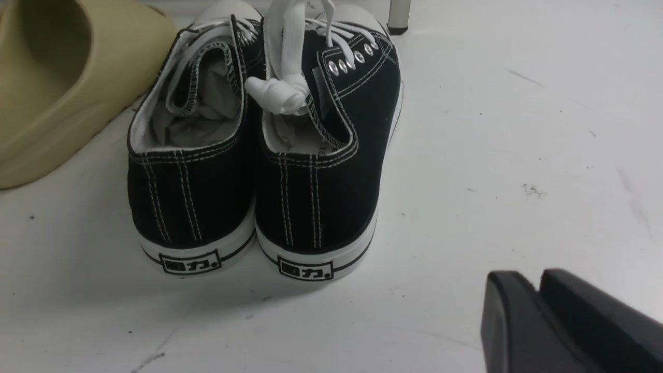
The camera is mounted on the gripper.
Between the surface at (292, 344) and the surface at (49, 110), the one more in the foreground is the surface at (292, 344).
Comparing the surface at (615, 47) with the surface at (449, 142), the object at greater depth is the surface at (615, 47).
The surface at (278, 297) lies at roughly 0.27 meters from the camera.
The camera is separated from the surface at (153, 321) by 0.26 meters.
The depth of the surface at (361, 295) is 0.26 meters.
